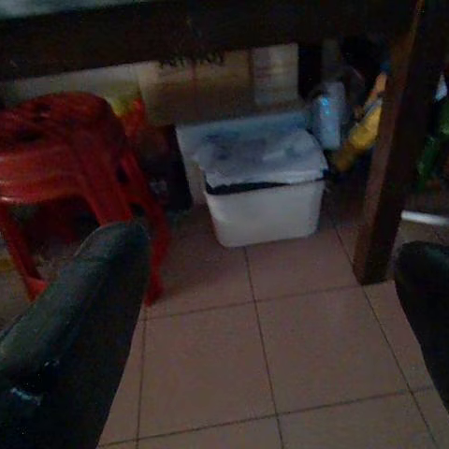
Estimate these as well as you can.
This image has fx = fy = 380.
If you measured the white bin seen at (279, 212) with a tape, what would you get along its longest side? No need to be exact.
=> 297 millimeters
